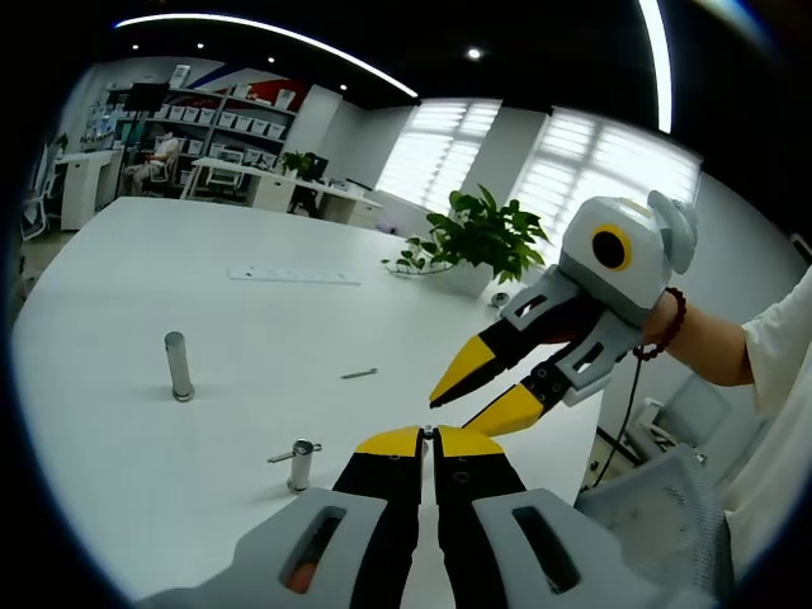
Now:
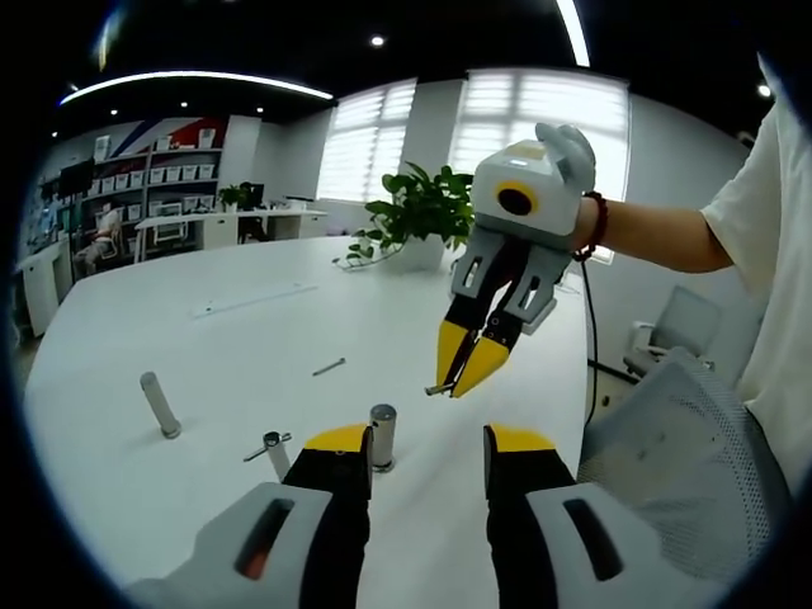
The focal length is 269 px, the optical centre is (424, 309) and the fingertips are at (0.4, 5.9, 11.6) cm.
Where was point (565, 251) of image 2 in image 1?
[637, 329]
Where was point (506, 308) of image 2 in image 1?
[558, 364]
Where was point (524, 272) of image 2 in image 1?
[590, 334]
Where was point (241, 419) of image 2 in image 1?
[261, 404]
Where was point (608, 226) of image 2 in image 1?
[680, 330]
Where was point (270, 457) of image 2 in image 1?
[293, 466]
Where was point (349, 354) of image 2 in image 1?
[381, 365]
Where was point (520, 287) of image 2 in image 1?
[581, 348]
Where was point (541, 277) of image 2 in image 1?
[605, 346]
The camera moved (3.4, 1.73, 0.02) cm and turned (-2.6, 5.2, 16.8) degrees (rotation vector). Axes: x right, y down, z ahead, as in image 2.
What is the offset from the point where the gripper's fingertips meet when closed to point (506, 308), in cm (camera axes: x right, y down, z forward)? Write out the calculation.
Match in image 1: (558, 364)
Lens distortion: too large to triangulate
Estimated depth ≈ 17.3 cm
Right of the camera ≈ 5.5 cm
Down from the camera ≈ 0.0 cm
From the fingertips = (right, down, depth) - fingertips = (5.5, 0.0, 17.3) - (0.4, 5.9, 11.6) = (5.1, -5.9, 5.7) cm
If I closed now, would that point be between the fingertips? no
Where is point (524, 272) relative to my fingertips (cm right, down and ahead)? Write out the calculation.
Match in image 1: (590, 334)
Lens distortion: too large to triangulate
Estimated depth ≈ 17.8 cm
Right of the camera ≈ 7.0 cm
Down from the camera ≈ -2.6 cm
From the fingertips = (right, down, depth) - fingertips = (7.0, -2.6, 17.8) - (0.4, 5.9, 11.6) = (6.6, -8.5, 6.2) cm
If I closed now, would that point be between the fingertips? no
